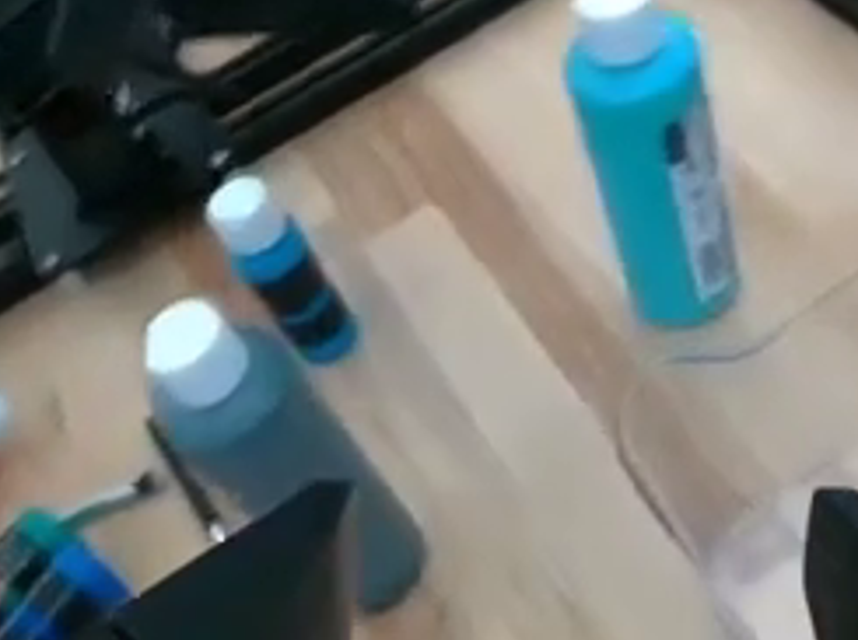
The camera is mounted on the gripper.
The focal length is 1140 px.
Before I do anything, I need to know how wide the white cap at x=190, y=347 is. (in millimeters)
34 mm.

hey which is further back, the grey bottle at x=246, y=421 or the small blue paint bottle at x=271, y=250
The small blue paint bottle.

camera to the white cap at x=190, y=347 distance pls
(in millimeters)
351 mm.

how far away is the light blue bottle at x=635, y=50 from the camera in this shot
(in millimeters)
395 mm.

